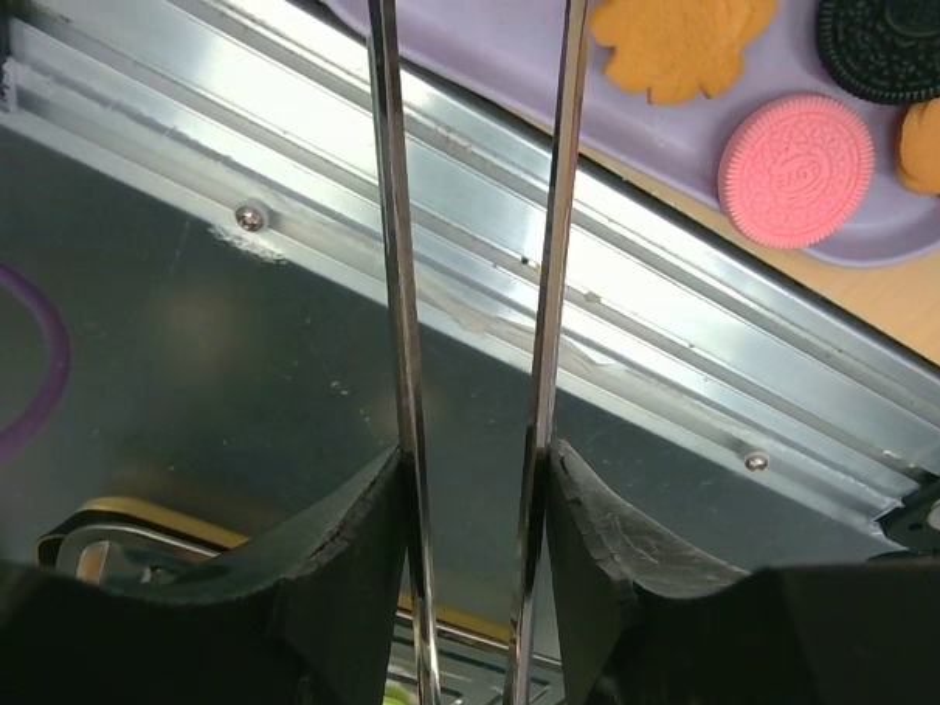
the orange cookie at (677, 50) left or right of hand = right
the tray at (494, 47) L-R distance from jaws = right by 0.004m
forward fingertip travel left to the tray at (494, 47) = 0.106m
